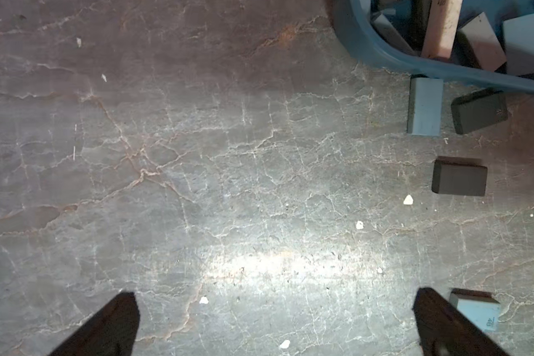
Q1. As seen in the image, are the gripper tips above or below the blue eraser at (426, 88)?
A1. Below.

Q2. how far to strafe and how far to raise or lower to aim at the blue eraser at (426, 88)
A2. Right 4.9 inches, up 0.8 inches.

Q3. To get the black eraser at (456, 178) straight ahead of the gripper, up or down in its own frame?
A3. Down.

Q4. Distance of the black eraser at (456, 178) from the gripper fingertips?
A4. 8.5 inches.

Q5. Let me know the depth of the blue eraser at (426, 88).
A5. 9.2 inches.

